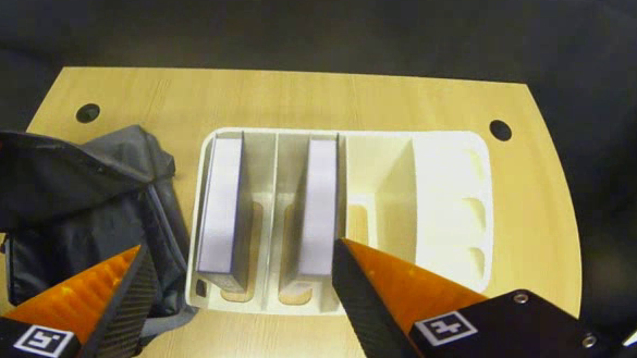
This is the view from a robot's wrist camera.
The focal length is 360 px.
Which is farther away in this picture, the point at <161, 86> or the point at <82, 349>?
The point at <161, 86> is further away.
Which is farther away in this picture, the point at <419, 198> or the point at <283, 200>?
The point at <283, 200> is further away.
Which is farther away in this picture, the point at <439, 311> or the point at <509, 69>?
The point at <509, 69> is further away.
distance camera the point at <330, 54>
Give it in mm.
Roughly 632 mm from the viewpoint.
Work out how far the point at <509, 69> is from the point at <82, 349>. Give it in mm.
That's roughly 827 mm.
